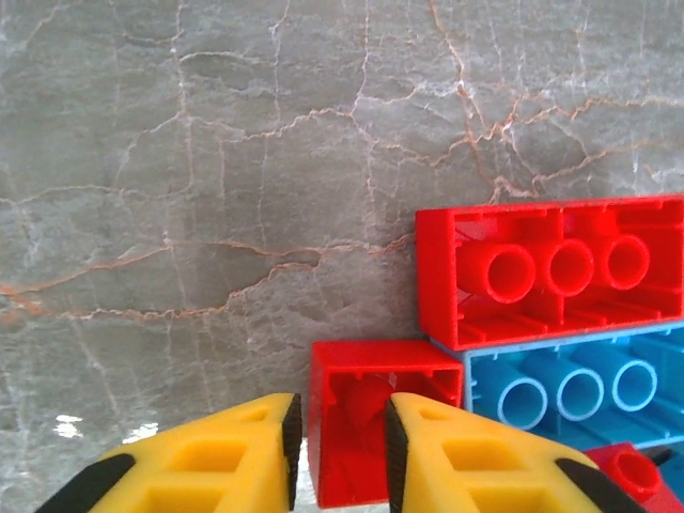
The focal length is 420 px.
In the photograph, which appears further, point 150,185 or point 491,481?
point 150,185

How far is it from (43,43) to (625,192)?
0.158 meters

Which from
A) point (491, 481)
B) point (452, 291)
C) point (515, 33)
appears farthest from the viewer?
point (515, 33)

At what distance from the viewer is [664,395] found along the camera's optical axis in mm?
111

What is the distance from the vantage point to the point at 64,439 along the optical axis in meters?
0.100

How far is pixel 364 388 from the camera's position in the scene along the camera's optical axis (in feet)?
0.311

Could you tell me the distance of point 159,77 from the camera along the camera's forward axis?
0.097m

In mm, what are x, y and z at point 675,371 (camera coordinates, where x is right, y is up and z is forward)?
(88, -30, 108)

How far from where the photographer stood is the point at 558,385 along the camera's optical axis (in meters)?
0.100

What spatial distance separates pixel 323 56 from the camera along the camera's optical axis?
4.11 inches

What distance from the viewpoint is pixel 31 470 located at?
0.099 m

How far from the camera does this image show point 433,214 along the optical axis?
100mm

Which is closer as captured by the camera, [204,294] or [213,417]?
[213,417]

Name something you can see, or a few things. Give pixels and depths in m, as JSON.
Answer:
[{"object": "small red brick", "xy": [369, 428], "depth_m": 0.091}]

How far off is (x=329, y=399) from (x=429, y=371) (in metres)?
0.023

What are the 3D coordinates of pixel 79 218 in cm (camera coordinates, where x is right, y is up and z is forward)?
(-5.9, 0.9, 9.6)

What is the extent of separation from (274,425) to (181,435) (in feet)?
0.050

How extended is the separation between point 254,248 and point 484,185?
2.55 inches
